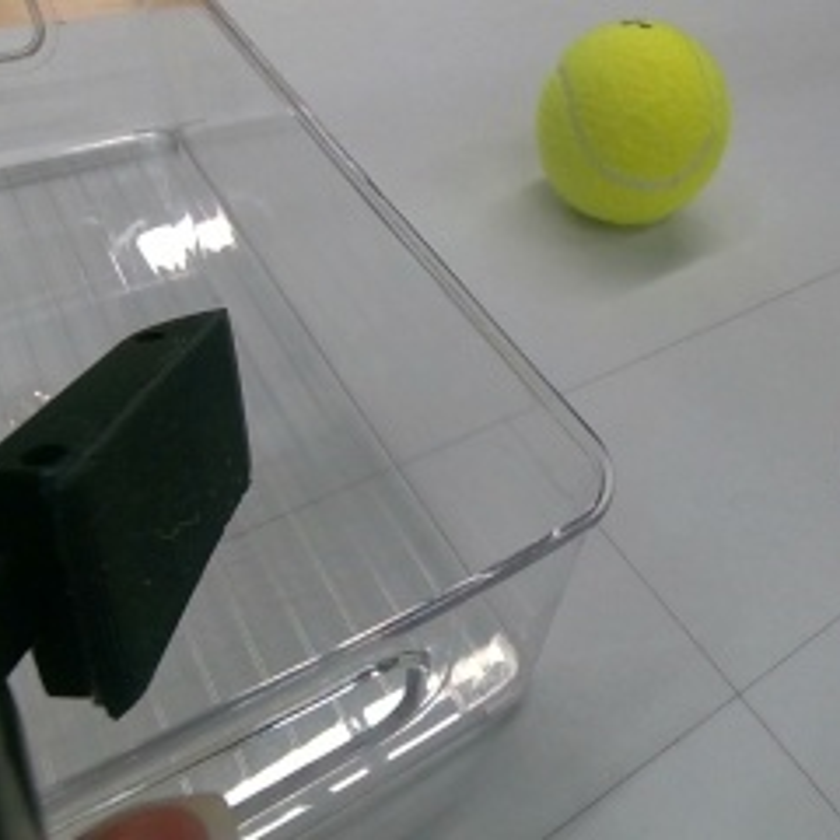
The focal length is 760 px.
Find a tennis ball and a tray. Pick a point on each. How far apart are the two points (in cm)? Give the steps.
Tennis ball: at (631, 110), depth ≈ 23.5 cm
Tray: at (54, 176), depth ≈ 26.6 cm
Difference across the image ≈ 19.9 cm
Depth difference = 26.6 - 23.5 = 3.1 cm
Straight-line distance = sqrt(difference across the image^2 + depth difference^2) = sqrt(19.9^2 + 3.1^2) = 20.1 cm
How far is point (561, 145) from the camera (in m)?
0.253
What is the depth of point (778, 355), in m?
0.244
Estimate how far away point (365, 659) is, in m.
0.097
